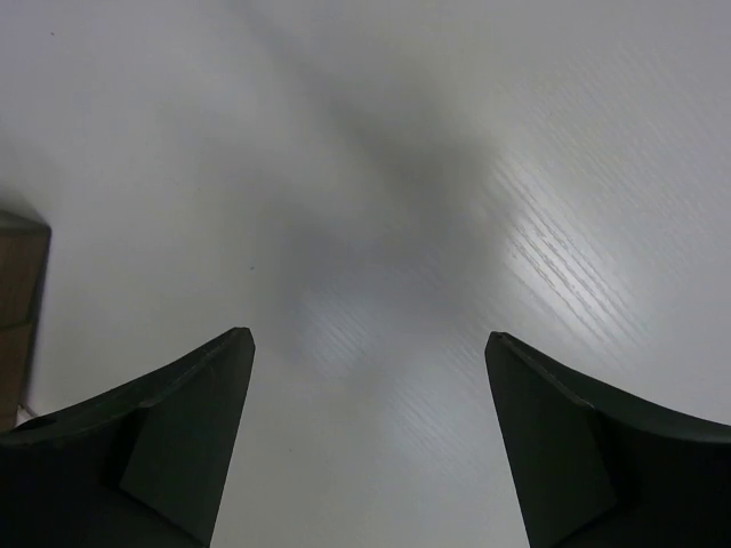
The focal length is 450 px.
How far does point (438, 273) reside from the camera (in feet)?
0.757

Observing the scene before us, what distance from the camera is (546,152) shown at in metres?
0.210

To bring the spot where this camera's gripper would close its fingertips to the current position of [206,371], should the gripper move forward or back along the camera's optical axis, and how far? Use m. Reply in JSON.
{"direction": "back", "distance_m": 0.038}

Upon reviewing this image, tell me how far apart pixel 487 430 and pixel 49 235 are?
278 millimetres

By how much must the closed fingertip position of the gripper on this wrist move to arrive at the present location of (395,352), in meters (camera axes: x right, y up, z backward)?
(0.015, -0.018, -0.094)

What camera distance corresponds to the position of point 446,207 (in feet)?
0.732

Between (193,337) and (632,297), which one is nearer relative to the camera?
(632,297)

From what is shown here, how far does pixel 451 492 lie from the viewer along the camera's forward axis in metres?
0.255

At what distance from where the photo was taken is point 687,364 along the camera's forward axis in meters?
0.219

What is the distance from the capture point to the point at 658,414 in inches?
3.14

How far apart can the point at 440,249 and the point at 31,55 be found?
24.6cm

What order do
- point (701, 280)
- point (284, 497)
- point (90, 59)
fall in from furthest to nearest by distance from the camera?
point (284, 497)
point (90, 59)
point (701, 280)

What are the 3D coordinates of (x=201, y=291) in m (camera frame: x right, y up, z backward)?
(-0.098, -0.007, -0.255)

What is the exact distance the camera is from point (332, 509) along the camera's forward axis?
0.271 meters

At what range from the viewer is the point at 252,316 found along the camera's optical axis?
0.253 metres

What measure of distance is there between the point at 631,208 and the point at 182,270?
23.6 centimetres

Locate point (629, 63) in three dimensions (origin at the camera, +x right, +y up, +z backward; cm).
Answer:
(11.3, 9.6, -19.7)

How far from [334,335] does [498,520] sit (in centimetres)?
14.2

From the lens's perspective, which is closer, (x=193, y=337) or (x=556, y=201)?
(x=556, y=201)

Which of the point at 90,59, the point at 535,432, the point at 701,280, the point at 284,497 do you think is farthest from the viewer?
the point at 284,497

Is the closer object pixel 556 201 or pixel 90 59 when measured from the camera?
pixel 556 201

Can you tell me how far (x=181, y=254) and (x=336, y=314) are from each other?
0.311ft

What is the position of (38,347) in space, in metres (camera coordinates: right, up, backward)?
(-0.214, -0.043, -0.283)

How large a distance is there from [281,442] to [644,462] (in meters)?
0.235

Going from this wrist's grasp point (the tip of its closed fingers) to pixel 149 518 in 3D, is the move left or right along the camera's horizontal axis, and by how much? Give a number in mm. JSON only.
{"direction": "left", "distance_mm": 39}

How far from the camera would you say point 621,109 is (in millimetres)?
201

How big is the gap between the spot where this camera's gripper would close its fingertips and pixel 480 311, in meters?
0.100
